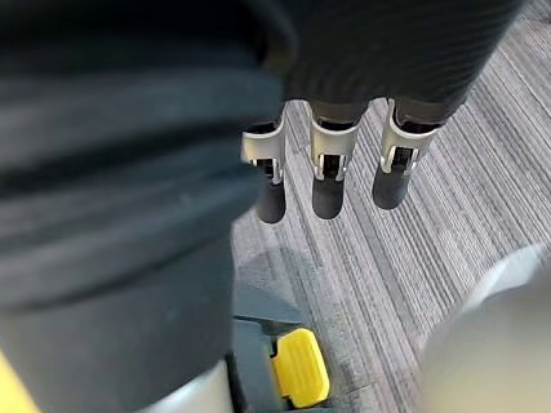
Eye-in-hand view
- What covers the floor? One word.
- Carpet
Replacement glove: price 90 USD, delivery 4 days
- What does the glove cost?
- The replacement glove costs 90 USD.
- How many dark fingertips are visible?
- Three fingertips
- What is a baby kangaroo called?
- A joey
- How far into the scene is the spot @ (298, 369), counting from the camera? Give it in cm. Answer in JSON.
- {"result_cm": 56.8}
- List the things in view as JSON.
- ["robot fingers", "dark ribbed sleeve", "striped grey carpet", "grey object with a yellow part", "blurry pale object"]
